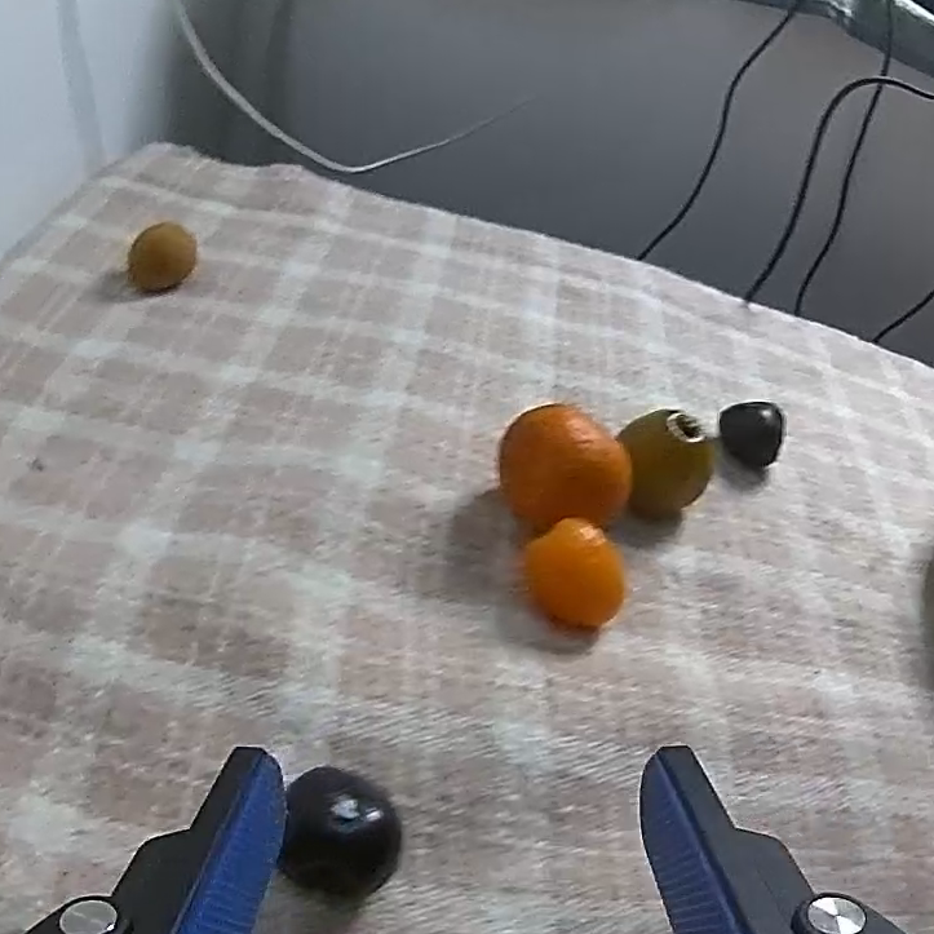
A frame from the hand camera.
**Suppose the small orange fruit at pixel (576, 583) stays put and the dark round fruit at pixel (339, 845) is blown toward it. Would the dark round fruit at pixel (339, 845) drift to the right in the photo? Format: JSON**
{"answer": "yes"}

**Scrolling through this picture from its lower end, which of the small brown fruit at pixel (167, 251) or the dark round fruit at pixel (339, 845) do you come across first? Format: JSON**
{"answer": "the dark round fruit"}

**If the small brown fruit at pixel (167, 251) were in the middle of the frame, which direction, right or left, would the camera turn to put the small orange fruit at pixel (576, 583) there instead? Format: JSON**
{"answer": "right"}

**Advising a photographer using on-camera flash on two matching objects: which risks being overexposed, the dark round fruit at pixel (339, 845) or the small brown fruit at pixel (167, 251)? Format: JSON**
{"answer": "the dark round fruit"}

**Measuring in pixels up from the bottom edge of the photo, is the small orange fruit at pixel (576, 583) at a greater height than the small brown fruit at pixel (167, 251)? Format: JSON**
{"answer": "no"}

